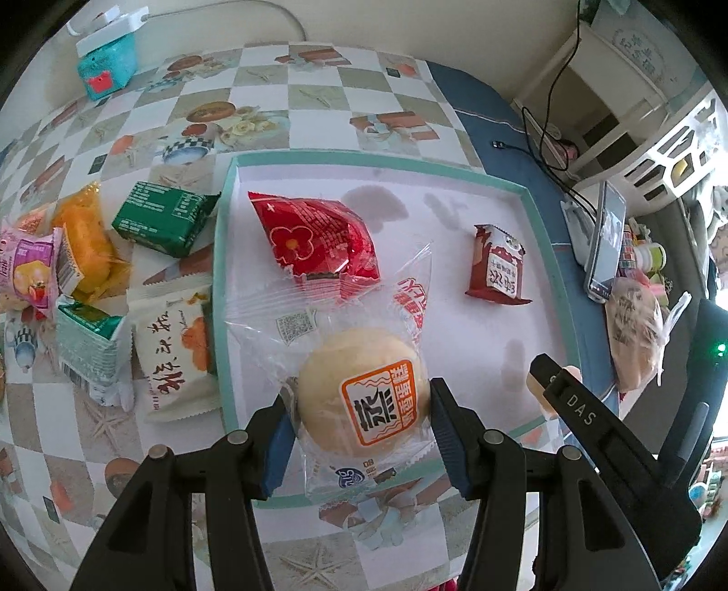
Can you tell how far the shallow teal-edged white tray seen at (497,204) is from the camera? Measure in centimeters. 26.1 centimeters
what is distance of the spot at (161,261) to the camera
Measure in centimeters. 16.1 centimeters
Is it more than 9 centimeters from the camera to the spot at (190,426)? yes
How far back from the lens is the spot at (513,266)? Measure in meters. 0.209 meters
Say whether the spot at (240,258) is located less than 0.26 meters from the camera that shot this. yes
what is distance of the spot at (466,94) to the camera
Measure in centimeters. 32.8 centimeters
